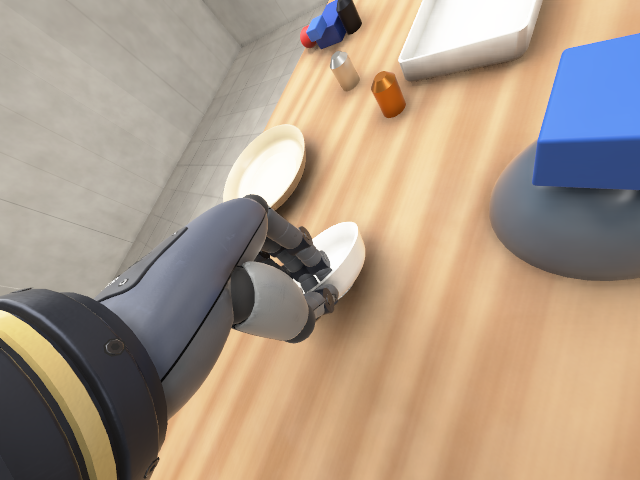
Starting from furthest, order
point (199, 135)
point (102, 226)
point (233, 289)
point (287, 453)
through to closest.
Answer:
1. point (199, 135)
2. point (102, 226)
3. point (287, 453)
4. point (233, 289)

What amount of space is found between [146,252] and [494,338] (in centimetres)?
312.9

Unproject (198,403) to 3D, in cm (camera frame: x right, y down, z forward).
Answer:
(-14.6, 19.7, 30.8)

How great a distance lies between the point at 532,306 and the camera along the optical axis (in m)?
0.171

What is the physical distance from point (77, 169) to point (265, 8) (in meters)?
2.577

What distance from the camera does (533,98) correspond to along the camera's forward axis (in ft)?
0.730

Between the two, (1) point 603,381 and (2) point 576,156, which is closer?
(2) point 576,156

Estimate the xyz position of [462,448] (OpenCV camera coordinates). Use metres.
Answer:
(0.092, 0.134, 0.164)

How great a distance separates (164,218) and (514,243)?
3.119m

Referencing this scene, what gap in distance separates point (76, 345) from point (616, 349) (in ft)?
0.783

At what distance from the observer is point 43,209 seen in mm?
2387

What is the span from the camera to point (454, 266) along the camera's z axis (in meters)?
0.207

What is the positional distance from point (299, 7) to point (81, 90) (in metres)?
2.282

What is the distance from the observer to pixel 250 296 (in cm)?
9.6

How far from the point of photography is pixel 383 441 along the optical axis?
189 mm

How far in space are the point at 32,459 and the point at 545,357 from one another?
0.223 metres

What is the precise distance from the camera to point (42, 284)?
8.124 feet

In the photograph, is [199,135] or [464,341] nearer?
[464,341]

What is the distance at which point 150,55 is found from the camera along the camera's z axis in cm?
275.5

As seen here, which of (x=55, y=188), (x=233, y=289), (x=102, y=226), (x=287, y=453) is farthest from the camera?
(x=102, y=226)

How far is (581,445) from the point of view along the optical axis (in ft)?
0.455

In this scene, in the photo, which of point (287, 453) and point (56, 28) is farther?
point (56, 28)

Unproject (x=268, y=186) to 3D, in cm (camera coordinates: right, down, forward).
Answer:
(-7.8, -8.1, 38.6)
